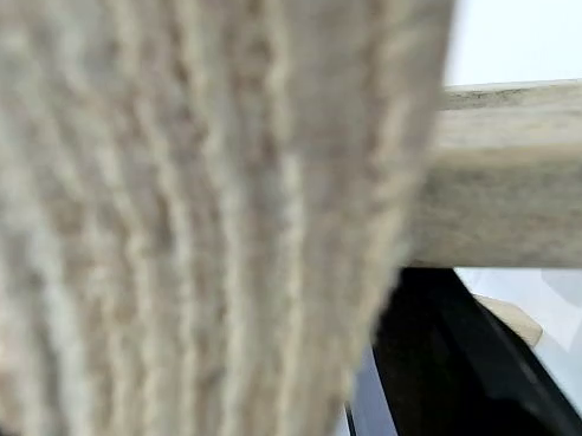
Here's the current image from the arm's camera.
Operator: From where this photo was taken, how far away is pixel (x=441, y=206)? Reply in plain English.
Robot: 60 mm.
Operator: Is pixel (x=458, y=319) less than 31 mm away from where the picture was taken? Return a boolean.
Robot: false
Operator: I'd like the distance from the camera to pixel (x=420, y=255). Reply in plain English.
Robot: Depth: 64 mm.
Operator: Not the pixel distance, the real one: how far is pixel (x=441, y=206) from pixel (x=531, y=259)? Reply in plain English.
Robot: Best guess: 18 mm.
